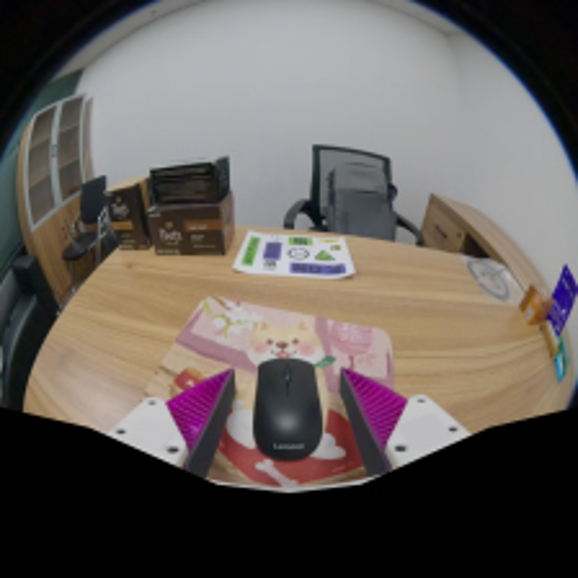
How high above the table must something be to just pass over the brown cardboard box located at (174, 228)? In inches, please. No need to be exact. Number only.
4
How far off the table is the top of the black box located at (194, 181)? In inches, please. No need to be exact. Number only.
6
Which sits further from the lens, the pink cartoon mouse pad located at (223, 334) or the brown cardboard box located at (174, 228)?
brown cardboard box
